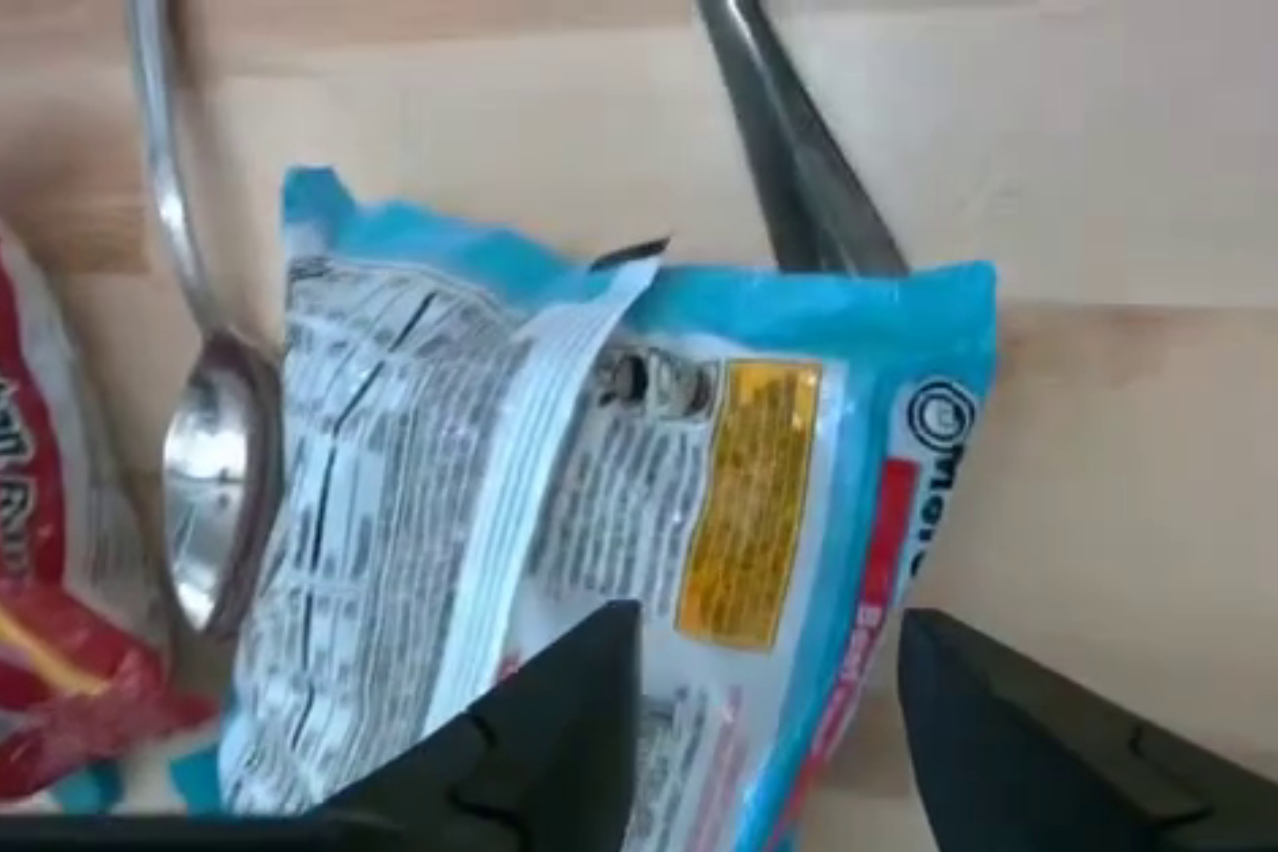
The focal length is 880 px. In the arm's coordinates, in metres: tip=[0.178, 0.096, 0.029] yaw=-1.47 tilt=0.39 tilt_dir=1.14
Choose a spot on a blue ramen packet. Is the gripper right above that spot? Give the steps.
Blue ramen packet: at (657, 435)
Where the gripper would land: (802, 612)
Error right in the picture ≈ -0.022 m
Error up in the picture ≈ 0.023 m
Picture right, in the arm's axes = (cos(yaw), sin(yaw)) = (cos(-1.47), sin(-1.47)) = (0.101, -0.995)
Picture up, in the arm's axes = (-sin(yaw), cos(yaw)) = (0.995, 0.101)
Move = error right · picture right + error up · picture up = -0.022 · (0.101, -0.995) + 0.023 · (0.995, 0.101) = (0.021, 0.024) m
Goal = tip + move = (0.178, 0.096) + (0.021, 0.024) = (0.199, 0.120) m
Distance to move = √(0.021² + 0.024²) = 0.032 m
Lined up (within 0.02 m)? 0.032 ≥ 0.02, so no
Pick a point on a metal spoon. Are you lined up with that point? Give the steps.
Metal spoon: at (223, 432)
Where the gripper would land: (802, 612)
Error right in the picture ≈ -0.128 m
Error up in the picture ≈ 0.018 m
Picture right, in the arm's axes = (cos(yaw), sin(yaw)) = (cos(-1.47), sin(-1.47)) = (0.101, -0.995)
Picture up, in the arm's axes = (-sin(yaw), cos(yaw)) = (0.995, 0.101)
Move = error right · picture right + error up · picture up = -0.128 · (0.101, -0.995) + 0.018 · (0.995, 0.101) = (0.005, 0.129) m
Goal = tip + move = (0.178, 0.096) + (0.005, 0.129) = (0.183, 0.225) m
Distance to move = √(0.005² + 0.129²) = 0.129 m
Lined up (within 0.02 m)? 0.129 ≥ 0.02, so no
